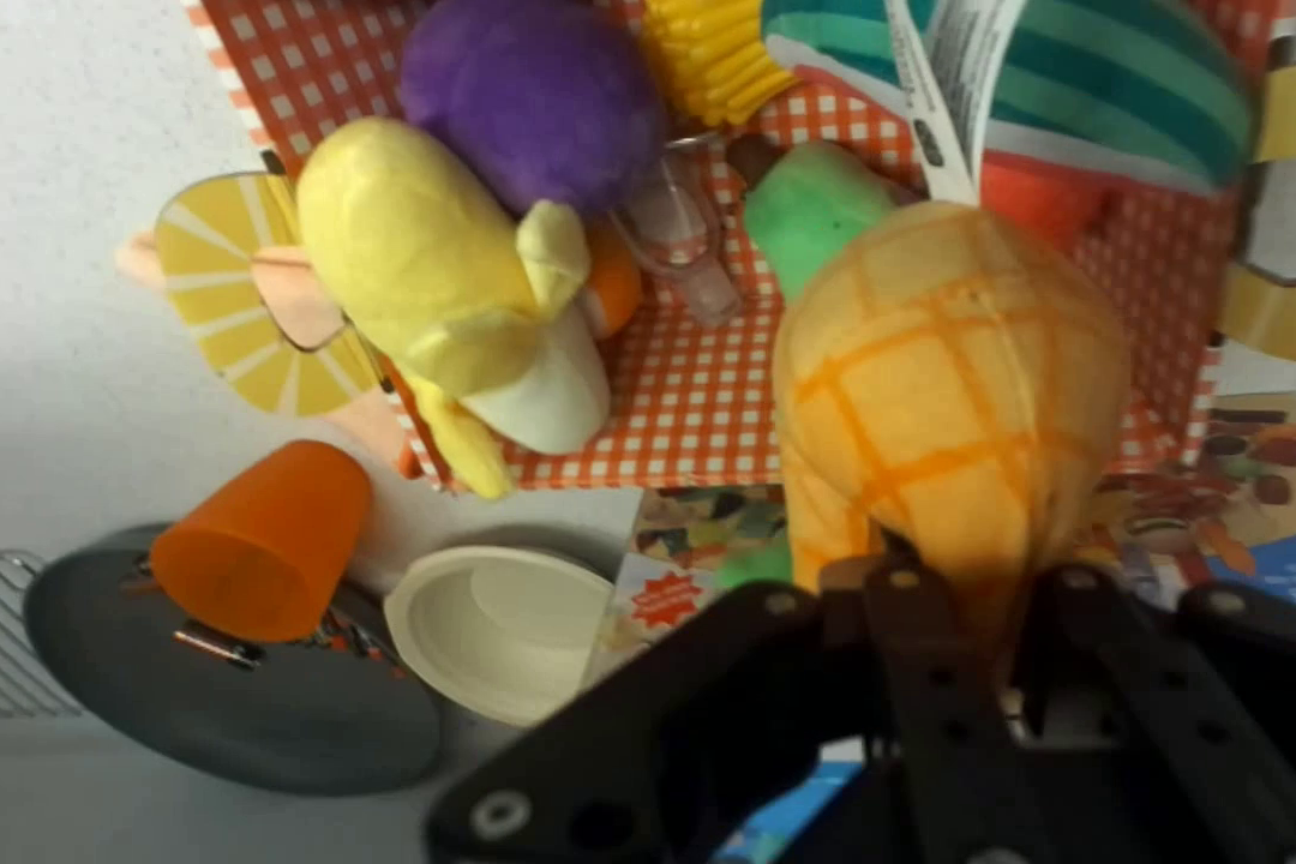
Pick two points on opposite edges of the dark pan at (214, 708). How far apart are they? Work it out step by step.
Actual size ≈ 25.4 cm
Edges: (46, 566), (397, 790)
Size in the image = sqrt((397 - 46)^2 + (790 - 566)^2) = 416 px
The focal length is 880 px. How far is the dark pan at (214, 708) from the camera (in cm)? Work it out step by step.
Depth = focal length * actual size / size in the image = 880 * 25.4 / 416 = 53.7 cm
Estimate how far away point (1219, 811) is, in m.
0.076
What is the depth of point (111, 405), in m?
0.455
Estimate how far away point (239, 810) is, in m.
0.623
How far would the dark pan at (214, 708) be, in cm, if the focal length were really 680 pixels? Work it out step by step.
Depth = focal length * actual size / size in the image = 680 * 25.4 / 416 = 41.5 cm
